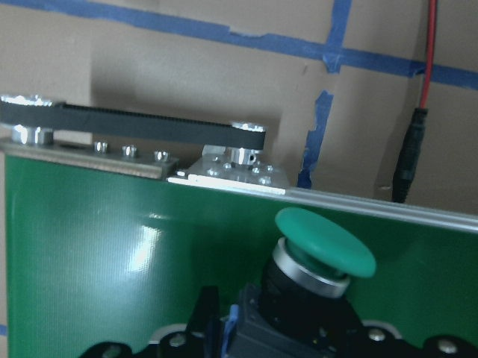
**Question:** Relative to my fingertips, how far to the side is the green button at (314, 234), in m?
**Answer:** 0.015 right

